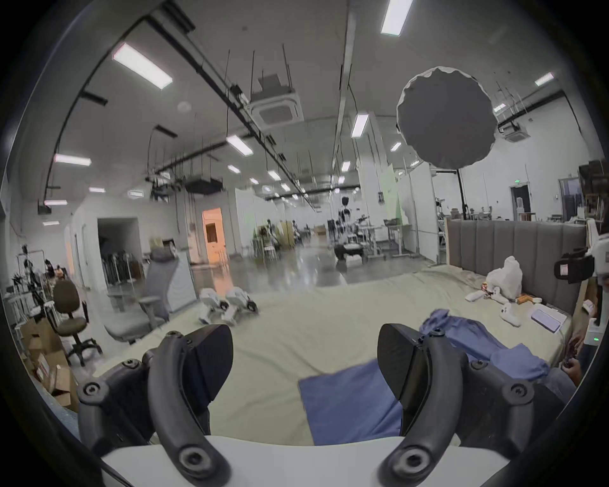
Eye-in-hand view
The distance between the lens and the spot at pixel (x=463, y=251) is 0.94 m.
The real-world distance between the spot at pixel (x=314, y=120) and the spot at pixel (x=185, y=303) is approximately 7.17 m.
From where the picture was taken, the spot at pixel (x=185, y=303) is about 2.28 m away.
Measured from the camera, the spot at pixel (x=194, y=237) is 6.89 m away.
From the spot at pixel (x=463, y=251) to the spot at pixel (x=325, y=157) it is 8.23 m.
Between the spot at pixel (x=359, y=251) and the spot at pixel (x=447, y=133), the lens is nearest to the spot at pixel (x=447, y=133).
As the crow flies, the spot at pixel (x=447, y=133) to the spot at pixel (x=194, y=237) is 8.40 m.
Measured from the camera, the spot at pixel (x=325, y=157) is 8.01 m away.
